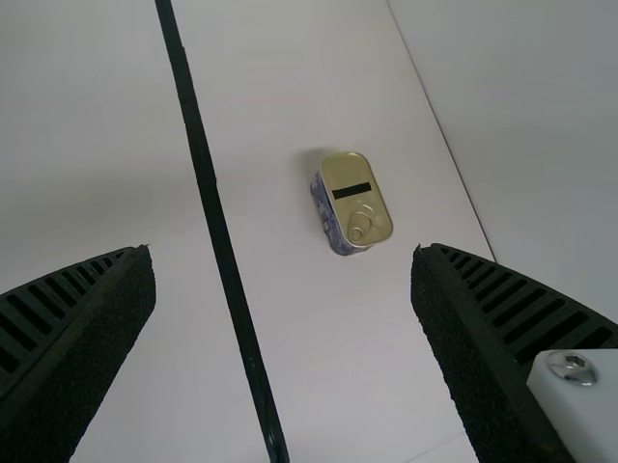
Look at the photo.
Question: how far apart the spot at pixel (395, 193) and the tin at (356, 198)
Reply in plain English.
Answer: A straight line from the spot at pixel (395, 193) to the tin at (356, 198) would be 3.5 inches long.

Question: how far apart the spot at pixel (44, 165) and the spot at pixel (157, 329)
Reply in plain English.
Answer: A straight line from the spot at pixel (44, 165) to the spot at pixel (157, 329) would be 7.5 inches long.

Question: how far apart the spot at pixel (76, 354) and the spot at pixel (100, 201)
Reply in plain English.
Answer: A straight line from the spot at pixel (76, 354) to the spot at pixel (100, 201) would be 12.9 inches long.

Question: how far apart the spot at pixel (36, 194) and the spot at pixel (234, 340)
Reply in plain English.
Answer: A straight line from the spot at pixel (36, 194) to the spot at pixel (234, 340) would be 8.9 inches long.

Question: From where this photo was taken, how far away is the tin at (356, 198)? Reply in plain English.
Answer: Measured from the camera, the tin at (356, 198) is 15.0 inches away.

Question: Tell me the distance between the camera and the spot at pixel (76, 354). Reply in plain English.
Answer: In camera coordinates, the spot at pixel (76, 354) has a depth of 2.9 inches.

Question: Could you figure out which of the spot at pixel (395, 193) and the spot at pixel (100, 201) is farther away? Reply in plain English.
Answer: Of the two, the spot at pixel (395, 193) and the spot at pixel (100, 201), the farther is the spot at pixel (395, 193).

